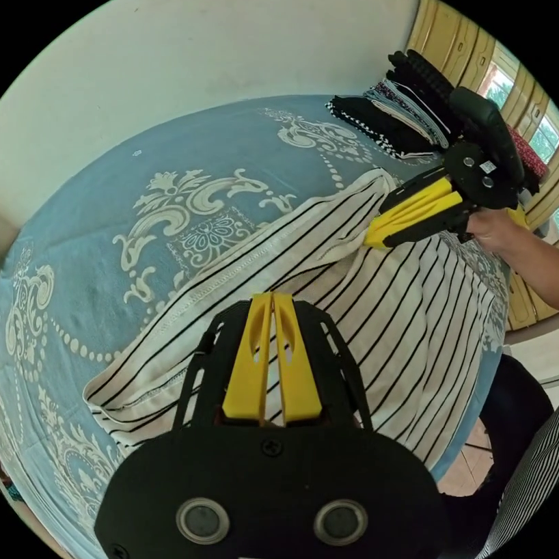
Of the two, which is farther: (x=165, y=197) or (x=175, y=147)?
(x=175, y=147)

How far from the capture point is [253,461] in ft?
0.123

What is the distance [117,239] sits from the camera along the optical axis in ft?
0.919

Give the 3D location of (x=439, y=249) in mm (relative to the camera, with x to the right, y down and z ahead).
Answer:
(360, -78, 347)

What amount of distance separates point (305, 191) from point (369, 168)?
248mm

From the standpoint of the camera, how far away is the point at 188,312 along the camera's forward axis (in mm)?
232

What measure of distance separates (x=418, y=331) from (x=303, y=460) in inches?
12.48

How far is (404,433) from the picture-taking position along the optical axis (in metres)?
0.185

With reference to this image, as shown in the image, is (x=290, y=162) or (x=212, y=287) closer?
(x=212, y=287)

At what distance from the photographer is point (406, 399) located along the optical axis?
0.207 m

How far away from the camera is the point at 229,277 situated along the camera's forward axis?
0.261 metres

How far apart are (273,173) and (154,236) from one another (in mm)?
274

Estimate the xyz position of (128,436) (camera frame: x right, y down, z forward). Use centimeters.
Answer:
(-20.5, 20.4, 14.8)

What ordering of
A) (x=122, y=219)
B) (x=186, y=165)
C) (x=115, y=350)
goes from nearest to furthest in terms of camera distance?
(x=115, y=350) < (x=122, y=219) < (x=186, y=165)

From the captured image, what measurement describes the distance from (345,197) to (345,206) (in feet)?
0.084

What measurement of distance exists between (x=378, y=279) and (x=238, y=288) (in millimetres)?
219

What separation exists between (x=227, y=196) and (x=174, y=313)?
9.37 inches

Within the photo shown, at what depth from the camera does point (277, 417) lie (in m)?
0.190

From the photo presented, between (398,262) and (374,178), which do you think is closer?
(398,262)

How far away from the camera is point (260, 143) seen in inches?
17.37

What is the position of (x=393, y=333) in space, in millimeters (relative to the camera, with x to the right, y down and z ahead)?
(174, 77, 255)

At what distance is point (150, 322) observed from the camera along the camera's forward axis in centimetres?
23.4

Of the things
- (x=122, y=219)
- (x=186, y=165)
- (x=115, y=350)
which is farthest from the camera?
(x=186, y=165)
